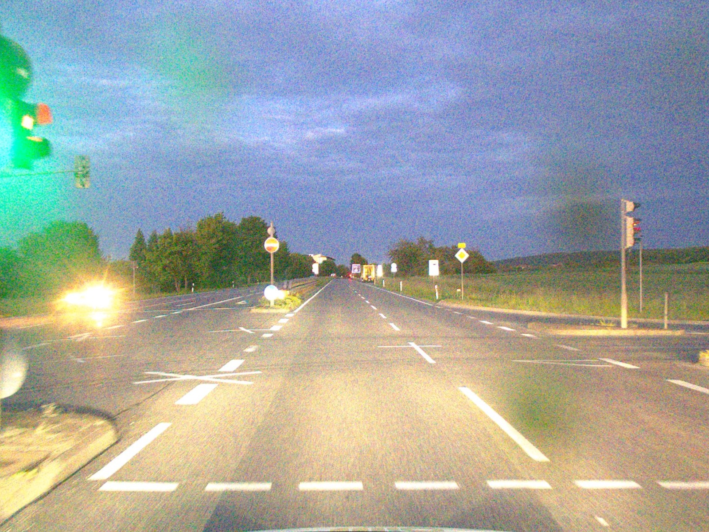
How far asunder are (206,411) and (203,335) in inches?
414

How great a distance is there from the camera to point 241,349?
48.5ft

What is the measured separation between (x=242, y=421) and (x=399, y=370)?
461cm

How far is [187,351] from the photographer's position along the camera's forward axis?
47.6 feet

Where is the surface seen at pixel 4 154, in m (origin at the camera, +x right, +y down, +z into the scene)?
(-2.98, -0.91, 6.06)

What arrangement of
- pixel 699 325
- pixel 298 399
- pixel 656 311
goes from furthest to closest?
pixel 656 311, pixel 699 325, pixel 298 399

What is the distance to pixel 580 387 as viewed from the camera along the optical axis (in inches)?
407

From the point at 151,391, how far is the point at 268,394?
1570mm

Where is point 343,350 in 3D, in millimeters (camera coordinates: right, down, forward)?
(-231, 1671, 14985)

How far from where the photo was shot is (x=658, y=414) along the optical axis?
8324 mm

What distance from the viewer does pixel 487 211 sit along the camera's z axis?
41.2 metres

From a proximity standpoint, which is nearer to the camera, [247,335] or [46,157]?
[46,157]

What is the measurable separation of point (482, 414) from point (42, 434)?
14.9 ft

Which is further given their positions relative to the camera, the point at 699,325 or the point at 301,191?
the point at 301,191

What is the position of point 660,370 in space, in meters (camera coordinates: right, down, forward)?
(5.31, 1.73, 12.46)

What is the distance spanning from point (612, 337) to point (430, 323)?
6.27 m

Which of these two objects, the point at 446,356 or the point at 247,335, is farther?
the point at 247,335

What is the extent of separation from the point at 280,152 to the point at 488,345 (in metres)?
16.3

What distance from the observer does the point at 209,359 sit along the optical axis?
12.9 metres

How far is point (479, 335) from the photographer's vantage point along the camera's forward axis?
19.2 meters

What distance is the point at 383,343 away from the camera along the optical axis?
54.1 feet

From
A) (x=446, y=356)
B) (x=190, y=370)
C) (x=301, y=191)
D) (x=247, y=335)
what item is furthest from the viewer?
(x=301, y=191)

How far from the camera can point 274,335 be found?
18.6 meters
